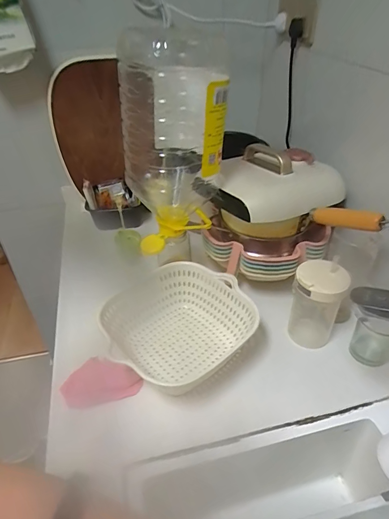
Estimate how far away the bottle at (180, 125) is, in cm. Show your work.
Edge pixels: (142, 27), (158, 254)
Real size ~ 38.6 cm
Size in pixels = sqrt((158 - 142)**2 + (254 - 27)**2) = 228 px
Focal length ~ 360 px
Depth = focal length * real size / size in pixels = 360 * 38.6 / 228 = 60.9 cm
